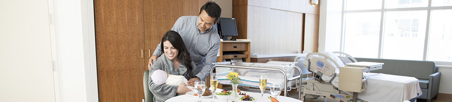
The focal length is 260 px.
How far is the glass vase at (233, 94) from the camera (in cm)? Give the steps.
Edges: (236, 84), (232, 101)
Actual size: about 10.8 cm
Size in the image = sqrt((236 - 232)^2 + (101 - 84)^2) = 17 px
Depth = focal length * actual size / size in the image = 260 * 10.8 / 17 = 165.2 cm
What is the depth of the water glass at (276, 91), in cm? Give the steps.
Edges: (276, 82), (276, 98)
Actual size: about 9.3 cm
Size in the image = 98 - 82 = 16 px
Depth = focal length * actual size / size in the image = 260 * 9.3 / 16 = 151.1 cm
